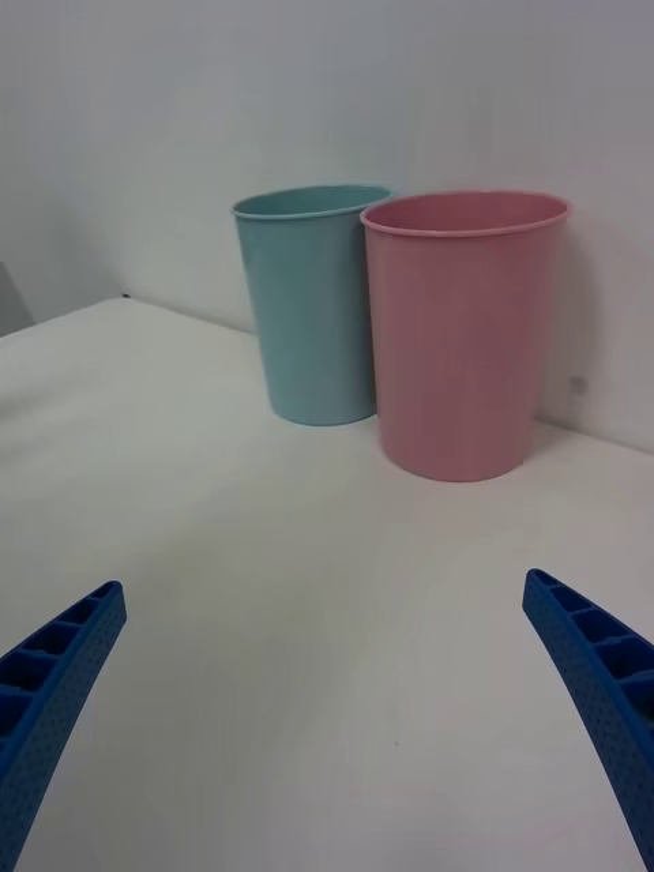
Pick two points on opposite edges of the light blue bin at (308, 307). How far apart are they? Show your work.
Real span ≈ 26.6 cm
Edges: (312, 187), (312, 425)
Span in pixels = 425 - 187 = 238 px
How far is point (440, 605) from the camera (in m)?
0.376
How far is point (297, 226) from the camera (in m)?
0.466
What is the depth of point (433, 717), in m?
0.311
